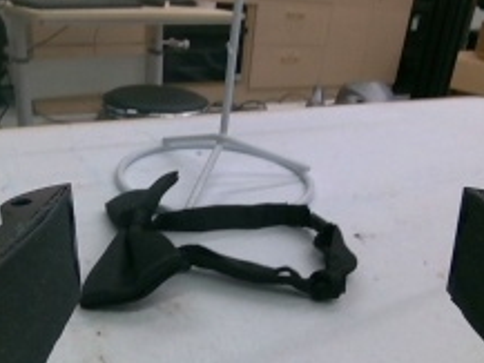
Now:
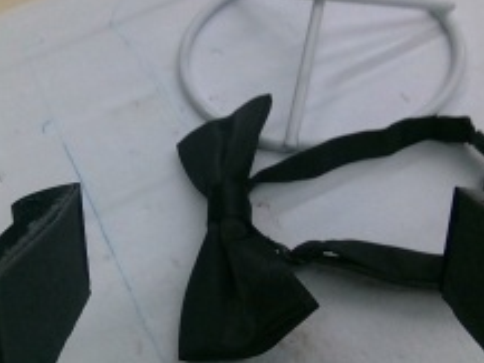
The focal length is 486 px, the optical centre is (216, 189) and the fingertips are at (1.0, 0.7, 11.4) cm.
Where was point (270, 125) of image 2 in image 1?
[175, 198]
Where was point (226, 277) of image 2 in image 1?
[126, 259]
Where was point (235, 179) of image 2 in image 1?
[144, 207]
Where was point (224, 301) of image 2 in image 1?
[121, 272]
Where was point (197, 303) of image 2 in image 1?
[100, 269]
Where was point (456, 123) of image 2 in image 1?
[300, 210]
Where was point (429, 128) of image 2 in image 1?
[282, 214]
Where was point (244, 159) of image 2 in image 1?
[153, 199]
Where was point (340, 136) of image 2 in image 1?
[221, 204]
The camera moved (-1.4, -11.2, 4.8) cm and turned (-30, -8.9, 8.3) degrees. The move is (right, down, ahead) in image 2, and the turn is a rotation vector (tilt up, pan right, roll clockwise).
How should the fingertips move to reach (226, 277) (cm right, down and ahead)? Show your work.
Same point in image 1: (126, 259)
Lens distortion: small
With the camera's turn undone = (126, 259) rotated by (30, 8.9, -8.3) degrees = (193, 4)
Parallax in y = 4 - 277 = -273 px
Pixels from centre = 4 - 189 = -185 px
Depth = (focal length · move down - pixels from centre · move ahead) / parallax = (486 · (-11.2) - (-185) · 4.8) / (-273) = (-5443.2 - (-888)) / (-273) = -4555.2 / (-273) = 16.7 cm
Right of the camera = (x - centre x) · depth / focal length = (226 - 216) · 16.7 / 486 = 0.3 cm
Down from the camera = (y - centre y) · depth / focal length = (277 - 189) · 16.7 / 486 = 3.0 cm
Offset = (right, down, depth) - fingertips = (0.3, 3.0, 16.7) - (1.0, 0.7, 11.4) = (-0.7, 2.3, 5.3) cm
Between the fingers? no
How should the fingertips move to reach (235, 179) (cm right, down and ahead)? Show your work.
Same point in image 1: (144, 207)
Lens distortion: small
With the camera's turn undone = (144, 207) rotated by (30, 8.9, -8.3) degrees = (201, -60)
Parallax in y = -60 - 179 = -239 px
Pixels from centre = -60 - 189 = -249 px
Depth = (focal length · move down - pixels from centre · move ahead) / parallax = (486 · (-11.2) - (-249) · 4.8) / (-239) = (-5443.2 - (-1195.2)) / (-239) = -4248 / (-239) = 17.8 cm
Right of the camera = (x - centre x) · depth / focal length = (235 - 216) · 17.8 / 486 = 0.7 cm
Down from the camera = (y - centre y) · depth / focal length = (179 - 189) · 17.8 / 486 = -0.4 cm
Offset = (right, down, depth) - fingertips = (0.7, -0.4, 17.8) - (1.0, 0.7, 11.4) = (-0.3, -1.1, 6.4) cm
Between the fingers? no
